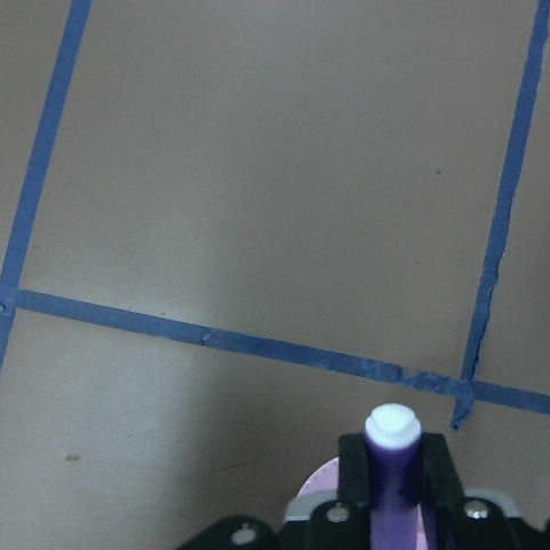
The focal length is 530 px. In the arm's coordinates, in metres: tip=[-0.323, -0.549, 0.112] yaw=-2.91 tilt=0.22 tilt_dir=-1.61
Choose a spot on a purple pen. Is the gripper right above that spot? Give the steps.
Purple pen: pixel (391, 424)
Going straight down, the gripper lands at: (391, 467)
Offset right in the picture ≈ -0.001 m
Offset up in the picture ≈ 0.015 m
Picture right, in the arm's axes = (cos(yaw), sin(yaw)) = (cos(-2.91), sin(-2.91)) = (-0.973, -0.230)
Picture up, in the arm's axes = (-sin(yaw), cos(yaw)) = (0.230, -0.973)
Move = offset right × picture right + offset up × picture up = -0.001 × (-0.973, -0.230) + 0.015 × (0.230, -0.973) = (0.004, -0.014) m
Target = tip + move = (-0.323, -0.549) + (0.004, -0.014) = (-0.319, -0.563) m
Length of the move = √(0.004² + (-0.014)²) = 0.015 m
Lined up (within 0.02 m)? 0.015 < 0.02, so yes
